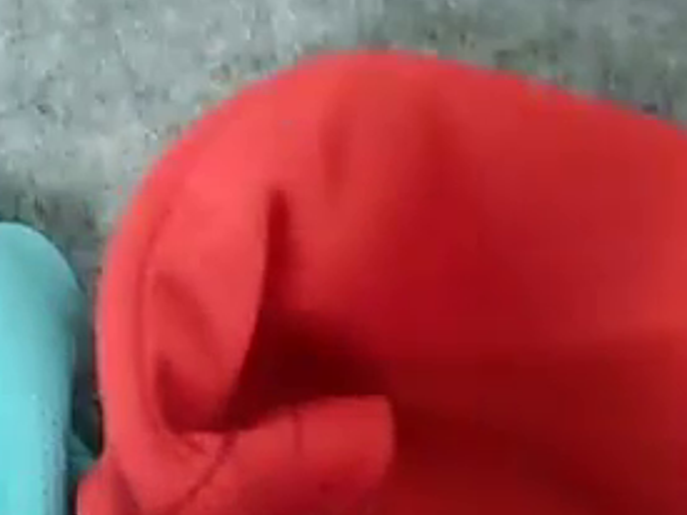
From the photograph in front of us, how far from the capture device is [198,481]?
121mm

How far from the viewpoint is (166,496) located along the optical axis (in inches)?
4.74

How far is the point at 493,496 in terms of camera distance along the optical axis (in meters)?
0.147

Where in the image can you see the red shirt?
(563, 366)

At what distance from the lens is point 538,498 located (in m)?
0.149

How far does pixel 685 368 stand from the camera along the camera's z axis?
0.467 ft

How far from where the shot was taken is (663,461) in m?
0.146
